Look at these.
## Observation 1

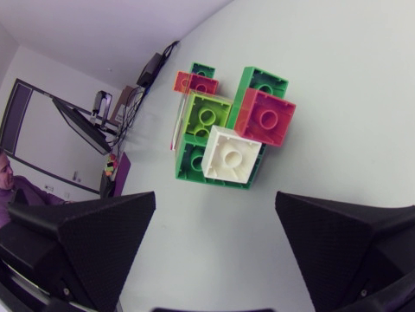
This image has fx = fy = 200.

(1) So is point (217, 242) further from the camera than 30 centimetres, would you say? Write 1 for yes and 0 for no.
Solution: 0
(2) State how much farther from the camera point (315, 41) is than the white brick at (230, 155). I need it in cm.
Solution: 2.7 centimetres
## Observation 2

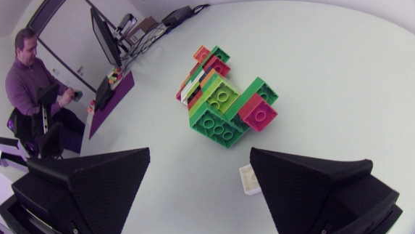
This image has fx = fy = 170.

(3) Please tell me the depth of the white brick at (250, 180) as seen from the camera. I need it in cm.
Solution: 16.6 centimetres
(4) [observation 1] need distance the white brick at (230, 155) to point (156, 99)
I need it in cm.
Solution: 57.5 centimetres
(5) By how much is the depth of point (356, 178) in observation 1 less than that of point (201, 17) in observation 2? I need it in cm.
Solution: 55.5 centimetres
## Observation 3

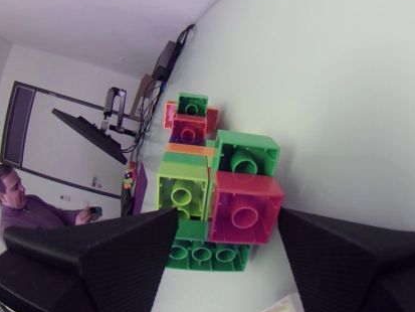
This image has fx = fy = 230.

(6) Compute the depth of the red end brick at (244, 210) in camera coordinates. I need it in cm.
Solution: 11.1 centimetres
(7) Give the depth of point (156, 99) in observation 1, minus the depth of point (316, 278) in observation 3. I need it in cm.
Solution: 56.6 centimetres
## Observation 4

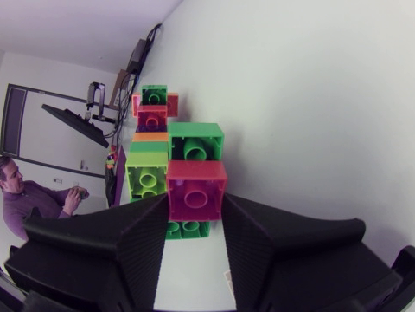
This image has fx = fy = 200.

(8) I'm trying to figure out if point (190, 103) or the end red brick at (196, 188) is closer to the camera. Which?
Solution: the end red brick at (196, 188)
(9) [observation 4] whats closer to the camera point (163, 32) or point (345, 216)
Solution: point (345, 216)
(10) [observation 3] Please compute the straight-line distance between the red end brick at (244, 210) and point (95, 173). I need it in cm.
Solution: 285.8 centimetres
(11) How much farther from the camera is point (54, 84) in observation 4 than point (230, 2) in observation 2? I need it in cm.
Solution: 128.7 centimetres
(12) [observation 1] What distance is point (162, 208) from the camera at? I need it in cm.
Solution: 31.8 centimetres
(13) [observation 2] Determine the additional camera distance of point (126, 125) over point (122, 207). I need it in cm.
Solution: 38.4 centimetres
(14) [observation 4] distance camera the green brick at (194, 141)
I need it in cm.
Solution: 12.6 centimetres
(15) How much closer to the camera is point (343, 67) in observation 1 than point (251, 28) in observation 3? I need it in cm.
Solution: 14.2 centimetres
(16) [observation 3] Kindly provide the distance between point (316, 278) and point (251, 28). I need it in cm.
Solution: 29.5 centimetres
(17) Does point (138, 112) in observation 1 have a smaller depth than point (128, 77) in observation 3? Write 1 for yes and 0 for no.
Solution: 1
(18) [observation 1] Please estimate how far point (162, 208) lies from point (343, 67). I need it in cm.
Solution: 31.7 centimetres
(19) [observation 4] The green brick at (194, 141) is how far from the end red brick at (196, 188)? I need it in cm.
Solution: 3.4 centimetres
